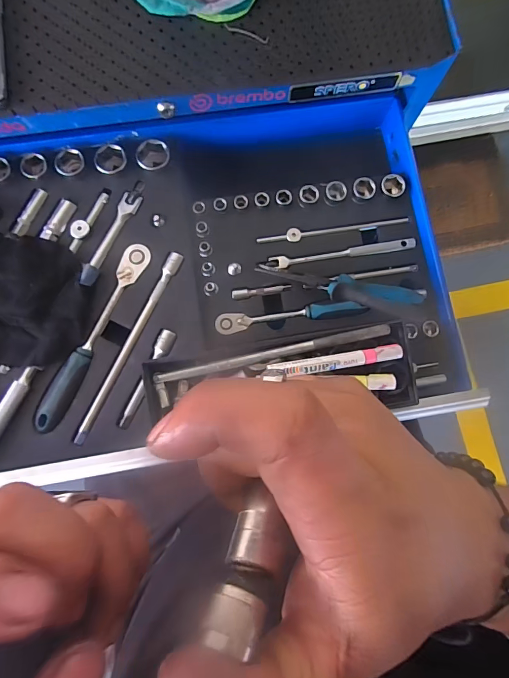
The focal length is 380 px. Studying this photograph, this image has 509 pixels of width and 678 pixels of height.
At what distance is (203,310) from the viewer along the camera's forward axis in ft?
1.491

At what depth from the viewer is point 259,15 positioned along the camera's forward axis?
1.383 feet

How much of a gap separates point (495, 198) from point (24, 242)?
148.6 centimetres

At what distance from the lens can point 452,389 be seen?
0.441 meters

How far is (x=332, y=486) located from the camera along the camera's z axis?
96 mm

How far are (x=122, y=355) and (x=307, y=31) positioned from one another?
0.425 meters

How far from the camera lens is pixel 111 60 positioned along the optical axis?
0.407 meters

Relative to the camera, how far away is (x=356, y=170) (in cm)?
48.1

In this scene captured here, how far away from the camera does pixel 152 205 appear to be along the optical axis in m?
0.475

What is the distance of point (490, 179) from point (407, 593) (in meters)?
1.581

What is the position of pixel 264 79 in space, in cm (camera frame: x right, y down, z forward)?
(1.1, -28.7, 41.7)

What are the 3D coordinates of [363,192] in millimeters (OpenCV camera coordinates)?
(139, -186, 480)

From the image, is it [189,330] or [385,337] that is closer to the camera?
[385,337]

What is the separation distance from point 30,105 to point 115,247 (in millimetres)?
164

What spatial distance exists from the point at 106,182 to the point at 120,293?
143 mm

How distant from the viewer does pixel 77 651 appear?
111 millimetres

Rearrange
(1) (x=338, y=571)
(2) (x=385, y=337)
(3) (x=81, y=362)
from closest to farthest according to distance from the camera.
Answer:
(1) (x=338, y=571) → (2) (x=385, y=337) → (3) (x=81, y=362)

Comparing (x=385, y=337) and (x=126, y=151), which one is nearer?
(x=385, y=337)

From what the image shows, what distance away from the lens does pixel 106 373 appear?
44.3 centimetres

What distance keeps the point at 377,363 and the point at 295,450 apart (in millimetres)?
326

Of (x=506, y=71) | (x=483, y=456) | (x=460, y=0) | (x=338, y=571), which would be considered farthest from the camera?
(x=460, y=0)

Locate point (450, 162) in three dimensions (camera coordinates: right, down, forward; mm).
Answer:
(750, -676, 1444)

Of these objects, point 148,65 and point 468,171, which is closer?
point 148,65
